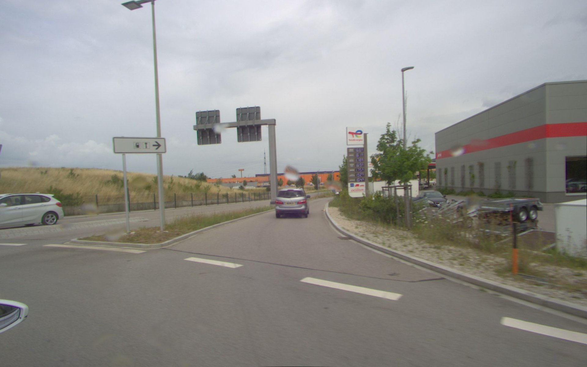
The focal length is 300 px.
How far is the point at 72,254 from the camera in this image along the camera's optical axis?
718 centimetres

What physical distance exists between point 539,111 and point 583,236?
20998mm

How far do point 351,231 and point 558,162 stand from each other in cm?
2283

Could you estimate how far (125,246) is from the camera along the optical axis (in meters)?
8.00

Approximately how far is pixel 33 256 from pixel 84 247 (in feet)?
3.56

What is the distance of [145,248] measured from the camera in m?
7.73

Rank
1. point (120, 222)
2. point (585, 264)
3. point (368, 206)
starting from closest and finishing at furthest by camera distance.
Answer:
point (585, 264), point (120, 222), point (368, 206)

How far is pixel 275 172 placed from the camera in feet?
86.3

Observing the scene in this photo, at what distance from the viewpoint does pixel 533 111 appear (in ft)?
81.2

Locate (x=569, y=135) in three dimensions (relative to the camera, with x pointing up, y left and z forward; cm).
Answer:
(399, -2116, 2308)

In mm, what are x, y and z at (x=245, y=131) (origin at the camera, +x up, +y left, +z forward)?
(5089, 4433, 27554)

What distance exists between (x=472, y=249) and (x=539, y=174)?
22.6m

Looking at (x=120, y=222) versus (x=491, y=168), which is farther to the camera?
(x=491, y=168)

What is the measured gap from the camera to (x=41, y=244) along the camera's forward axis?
8.84 meters

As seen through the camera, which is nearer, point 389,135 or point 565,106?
point 389,135

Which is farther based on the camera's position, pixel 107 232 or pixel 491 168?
pixel 491 168

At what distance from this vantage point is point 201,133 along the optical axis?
2810 cm

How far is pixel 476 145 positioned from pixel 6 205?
4021 centimetres

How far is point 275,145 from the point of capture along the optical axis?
26.3 m

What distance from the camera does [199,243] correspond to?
837 centimetres

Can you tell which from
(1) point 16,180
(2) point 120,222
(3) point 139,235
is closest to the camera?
(3) point 139,235

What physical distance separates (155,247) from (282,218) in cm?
919

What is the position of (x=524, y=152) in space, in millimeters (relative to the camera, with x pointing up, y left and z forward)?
(3064, -20043, 26037)
